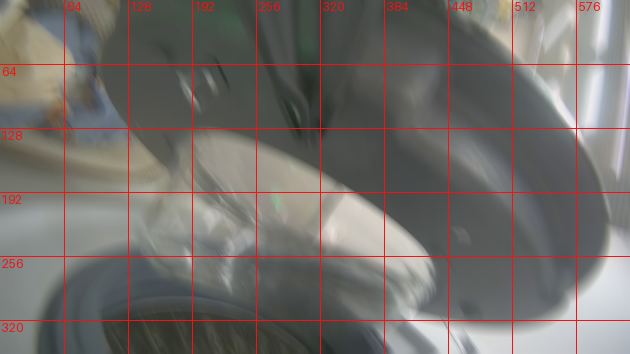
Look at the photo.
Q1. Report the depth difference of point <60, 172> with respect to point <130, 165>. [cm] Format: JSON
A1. {"result_cm": -11.3}

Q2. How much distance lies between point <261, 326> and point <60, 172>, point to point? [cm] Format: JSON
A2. {"result_cm": 34.9}

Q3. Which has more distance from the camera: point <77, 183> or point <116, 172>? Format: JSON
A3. {"result": "point <116, 172>"}

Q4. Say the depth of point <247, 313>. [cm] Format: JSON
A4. {"result_cm": 36.6}

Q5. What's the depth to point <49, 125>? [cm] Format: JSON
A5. {"result_cm": 34.2}

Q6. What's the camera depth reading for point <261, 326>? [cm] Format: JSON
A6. {"result_cm": 35.9}

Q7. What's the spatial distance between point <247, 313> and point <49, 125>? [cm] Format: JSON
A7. {"result_cm": 41.6}

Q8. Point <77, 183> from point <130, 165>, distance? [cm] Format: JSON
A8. {"result_cm": 11.0}

